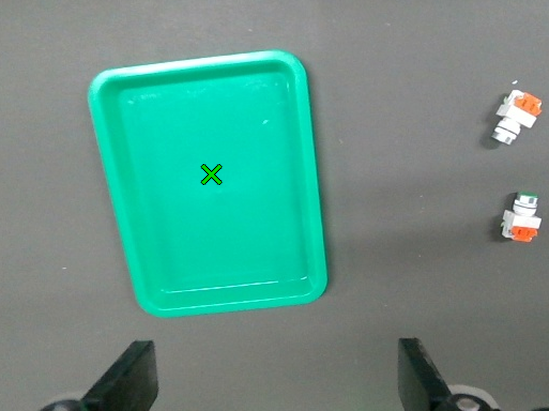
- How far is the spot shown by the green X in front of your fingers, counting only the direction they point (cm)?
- Around 39.3 cm.
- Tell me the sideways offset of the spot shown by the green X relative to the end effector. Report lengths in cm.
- Left by 11.4 cm.
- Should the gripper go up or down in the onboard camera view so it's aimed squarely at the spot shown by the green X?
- Up.
